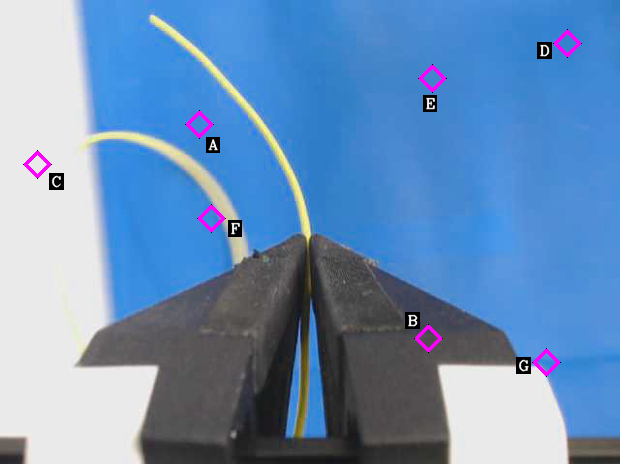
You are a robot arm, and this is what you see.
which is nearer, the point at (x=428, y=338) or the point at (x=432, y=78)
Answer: point at (x=428, y=338)
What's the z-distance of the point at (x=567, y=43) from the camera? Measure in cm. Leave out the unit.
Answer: 29.2
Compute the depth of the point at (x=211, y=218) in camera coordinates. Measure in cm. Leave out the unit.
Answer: 26.6
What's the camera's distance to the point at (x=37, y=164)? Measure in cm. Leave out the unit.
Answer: 25.1
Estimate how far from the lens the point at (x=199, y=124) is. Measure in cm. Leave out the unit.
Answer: 26.6
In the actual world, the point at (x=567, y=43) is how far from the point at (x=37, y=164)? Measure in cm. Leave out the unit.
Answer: 24.6
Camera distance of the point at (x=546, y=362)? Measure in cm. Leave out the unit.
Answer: 28.6
